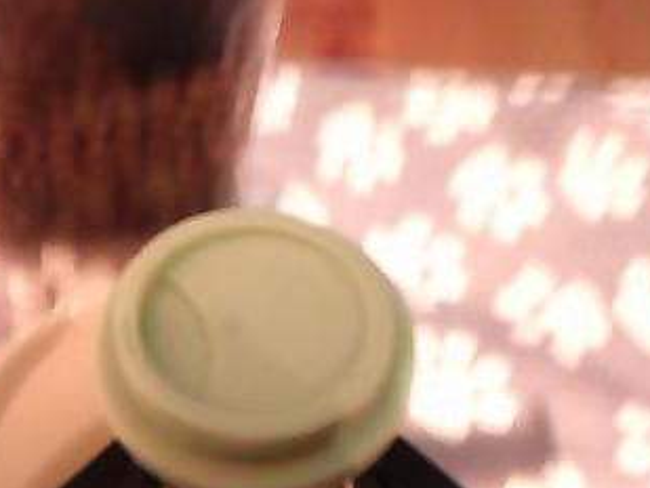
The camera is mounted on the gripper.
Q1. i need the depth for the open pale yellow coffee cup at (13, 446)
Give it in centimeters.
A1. 18.0 cm.

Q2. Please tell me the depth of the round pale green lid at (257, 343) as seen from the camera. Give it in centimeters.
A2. 10.0 cm.

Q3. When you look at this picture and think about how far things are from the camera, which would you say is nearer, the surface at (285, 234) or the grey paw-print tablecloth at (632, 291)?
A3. The surface at (285, 234).

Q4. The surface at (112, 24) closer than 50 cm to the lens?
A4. Yes.

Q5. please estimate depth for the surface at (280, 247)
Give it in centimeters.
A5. 10.9 cm.

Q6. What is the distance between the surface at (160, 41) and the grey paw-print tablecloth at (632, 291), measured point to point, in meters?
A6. 0.172 m.

